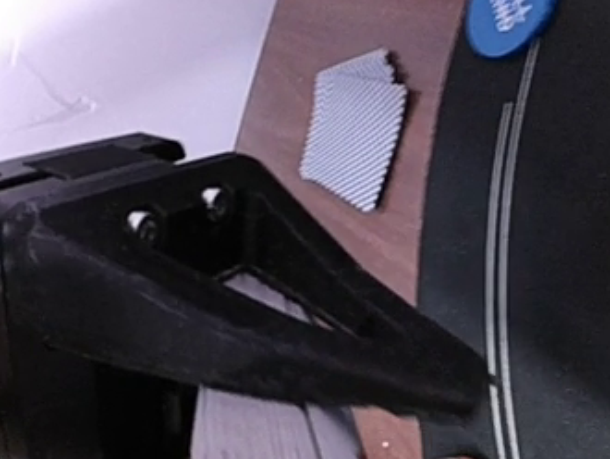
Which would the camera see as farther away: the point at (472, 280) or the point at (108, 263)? Looks like the point at (472, 280).
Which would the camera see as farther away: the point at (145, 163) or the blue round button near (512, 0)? Looks like the blue round button near (512, 0).
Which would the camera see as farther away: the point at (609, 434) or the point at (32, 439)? Looks like the point at (609, 434).
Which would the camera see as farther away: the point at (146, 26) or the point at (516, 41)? Looks like the point at (146, 26).
